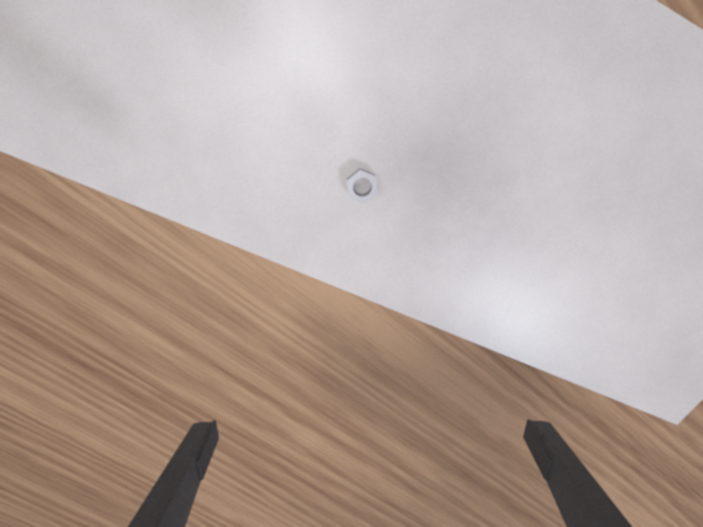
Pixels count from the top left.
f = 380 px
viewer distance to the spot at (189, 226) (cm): 22.4
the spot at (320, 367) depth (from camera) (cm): 26.3
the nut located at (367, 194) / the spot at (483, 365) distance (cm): 14.6
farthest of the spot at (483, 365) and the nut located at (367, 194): spot at (483, 365)
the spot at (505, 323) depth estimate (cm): 25.0
